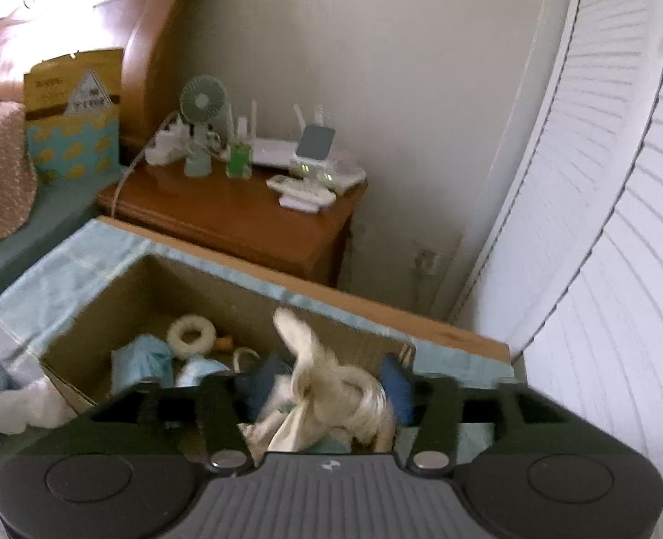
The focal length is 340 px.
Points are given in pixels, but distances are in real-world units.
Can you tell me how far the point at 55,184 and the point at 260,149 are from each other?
0.511 m

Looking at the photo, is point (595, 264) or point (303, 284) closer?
point (595, 264)

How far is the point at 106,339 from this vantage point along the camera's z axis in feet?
0.727

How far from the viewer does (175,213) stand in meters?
0.548

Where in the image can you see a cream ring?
[191,333]

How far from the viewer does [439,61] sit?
24.91 inches

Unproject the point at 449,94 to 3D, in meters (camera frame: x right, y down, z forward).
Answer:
(0.263, -0.392, 0.666)

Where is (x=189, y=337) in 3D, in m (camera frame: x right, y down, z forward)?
(-0.119, 0.056, 0.266)

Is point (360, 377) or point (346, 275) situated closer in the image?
point (360, 377)

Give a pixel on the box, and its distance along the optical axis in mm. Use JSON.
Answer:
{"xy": [195, 287], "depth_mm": 261}

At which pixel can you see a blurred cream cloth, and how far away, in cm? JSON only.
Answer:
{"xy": [320, 379], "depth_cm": 13.7}

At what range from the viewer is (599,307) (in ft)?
0.767

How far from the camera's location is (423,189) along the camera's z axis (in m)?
0.804

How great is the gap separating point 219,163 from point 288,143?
170 mm

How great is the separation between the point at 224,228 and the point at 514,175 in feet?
2.071

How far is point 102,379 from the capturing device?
0.718 ft

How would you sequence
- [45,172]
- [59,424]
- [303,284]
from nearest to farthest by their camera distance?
1. [59,424]
2. [303,284]
3. [45,172]

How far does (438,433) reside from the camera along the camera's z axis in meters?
0.063

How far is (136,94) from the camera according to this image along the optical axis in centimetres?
62.9

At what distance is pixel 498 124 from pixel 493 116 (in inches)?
0.90
